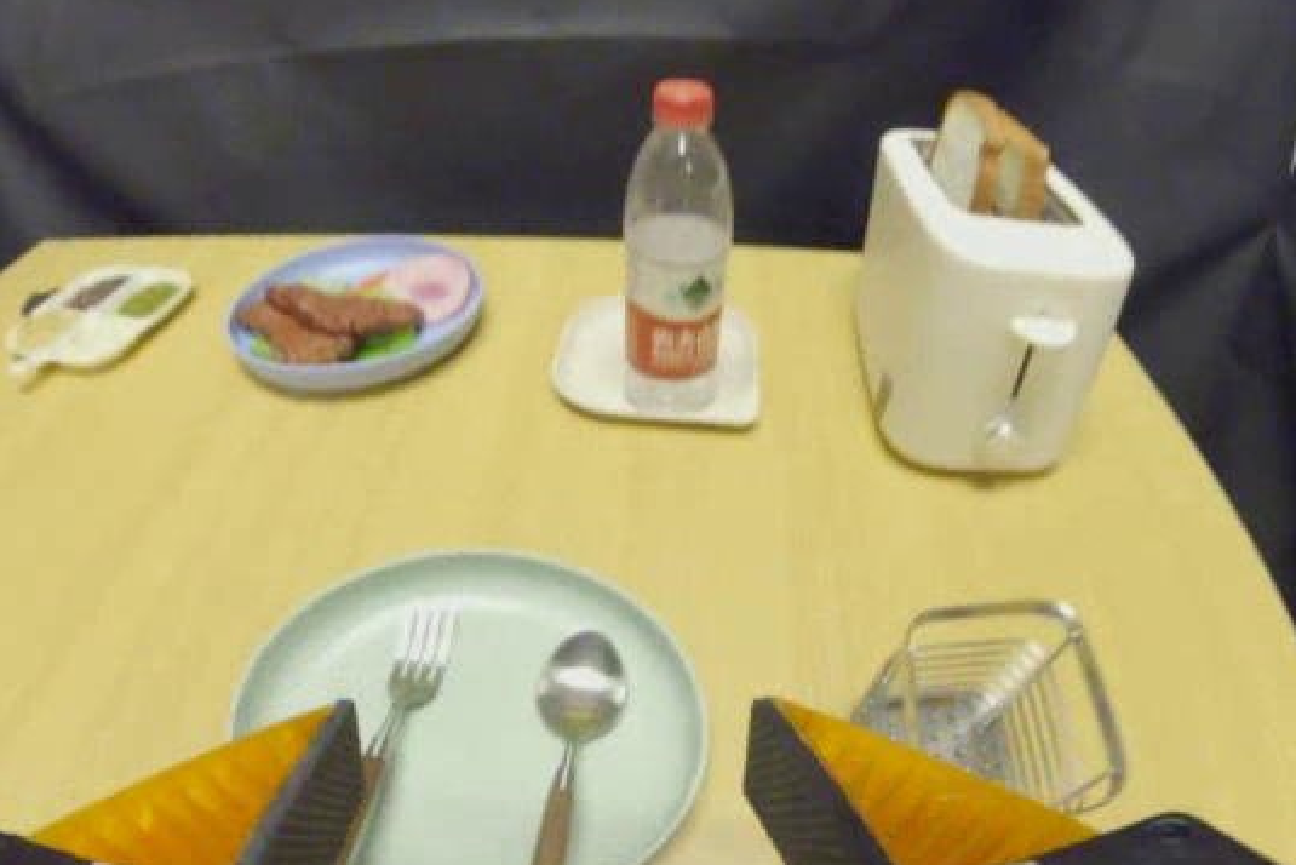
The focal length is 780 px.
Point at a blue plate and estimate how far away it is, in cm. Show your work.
Position in the image: (362, 260)
Edge pixels: (232, 346), (484, 283)
Apparent span = √((484 − 232)² + (346 − 283)²) = 260 px
Actual span ≈ 20.4 cm
Distance from the camera = focal length × actual span / apparent span = 780 × 20.4 / 260 = 61.2 cm
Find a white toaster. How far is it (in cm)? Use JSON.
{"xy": [987, 296], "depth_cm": 35.0}
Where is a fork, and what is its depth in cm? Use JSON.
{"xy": [427, 640], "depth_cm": 33.8}
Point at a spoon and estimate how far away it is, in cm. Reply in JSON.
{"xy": [577, 677], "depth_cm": 31.8}
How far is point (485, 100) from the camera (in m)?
0.731
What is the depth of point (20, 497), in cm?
42.8
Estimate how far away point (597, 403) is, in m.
0.499
